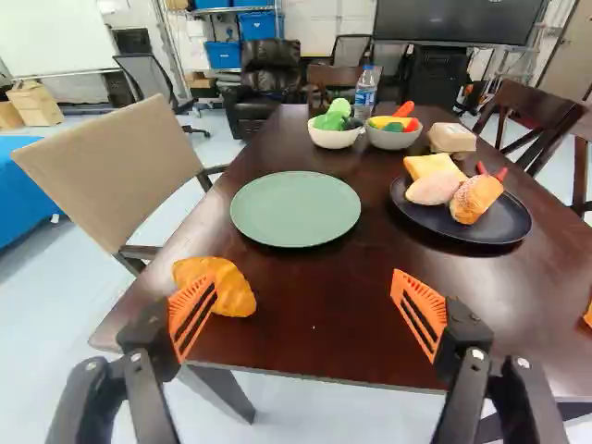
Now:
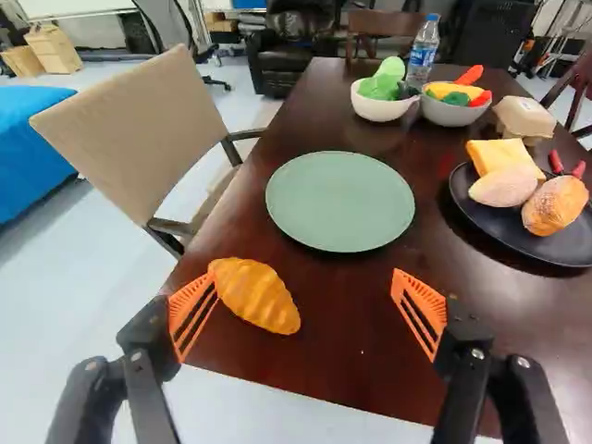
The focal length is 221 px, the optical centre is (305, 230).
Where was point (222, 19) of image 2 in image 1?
[201, 78]
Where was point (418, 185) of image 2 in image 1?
[366, 194]
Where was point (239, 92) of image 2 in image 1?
[217, 138]
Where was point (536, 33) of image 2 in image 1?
[473, 79]
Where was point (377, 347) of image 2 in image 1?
[328, 322]
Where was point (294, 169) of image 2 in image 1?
[257, 187]
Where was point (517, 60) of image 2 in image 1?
[460, 101]
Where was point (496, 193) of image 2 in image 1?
[426, 193]
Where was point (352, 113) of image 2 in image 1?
[312, 144]
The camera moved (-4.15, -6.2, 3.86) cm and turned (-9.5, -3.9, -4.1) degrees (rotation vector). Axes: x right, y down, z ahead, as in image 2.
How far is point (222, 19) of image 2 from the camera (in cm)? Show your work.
Same point in image 1: (201, 78)
Lens distortion: small
Corrected for the turn = (201, 78) rotated by (9.5, 3.9, 4.1) degrees = (219, 15)
Disparity in y = 15 − 19 = -4 px, too small to triangulate
Estimated depth ≈ 287.5 cm
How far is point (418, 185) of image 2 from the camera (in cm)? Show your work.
Same point in image 1: (366, 194)
Lens distortion: small
Corrected for the turn = (366, 194) rotated by (9.5, 3.9, 4.1) degrees = (389, 159)
Disparity in x = 389 − 418 = -29 px
Pixels from centre = 389 − 305 = 84 px
Depth = (focal length × move right − pixels from centre × move ahead) ÷ disparity = (221 × (-4.15) − 84 × 3.86) ÷ (-29) = (-917.15 − 324.24) ÷ (-29) = -1241.39 ÷ (-29) = 42.8 cm
